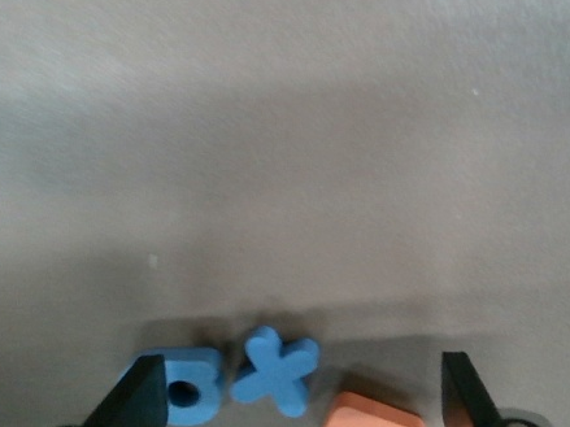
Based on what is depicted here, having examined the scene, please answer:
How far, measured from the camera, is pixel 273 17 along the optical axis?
0.447 feet

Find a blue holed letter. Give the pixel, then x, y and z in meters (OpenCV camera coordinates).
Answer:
(183,388), at (-0.032, 0.057, 0.171)

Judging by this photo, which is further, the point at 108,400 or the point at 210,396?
the point at 210,396

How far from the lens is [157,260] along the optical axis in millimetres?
162

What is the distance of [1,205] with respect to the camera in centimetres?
16.5

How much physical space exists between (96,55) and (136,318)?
82 millimetres

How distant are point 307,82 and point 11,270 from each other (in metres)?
0.113

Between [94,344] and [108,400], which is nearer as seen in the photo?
[108,400]

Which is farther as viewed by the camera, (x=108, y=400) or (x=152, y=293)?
(x=152, y=293)

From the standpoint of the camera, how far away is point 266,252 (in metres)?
0.156

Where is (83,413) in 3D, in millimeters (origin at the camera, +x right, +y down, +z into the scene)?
(-68, 68, 183)

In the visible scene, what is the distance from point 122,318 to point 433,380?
0.334ft

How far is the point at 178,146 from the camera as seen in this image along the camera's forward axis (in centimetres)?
15.1

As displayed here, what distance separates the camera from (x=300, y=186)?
0.488ft

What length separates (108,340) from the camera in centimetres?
17.3

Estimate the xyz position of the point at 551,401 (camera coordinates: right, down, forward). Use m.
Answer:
(0.086, 0.061, 0.157)

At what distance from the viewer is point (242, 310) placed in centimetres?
16.3
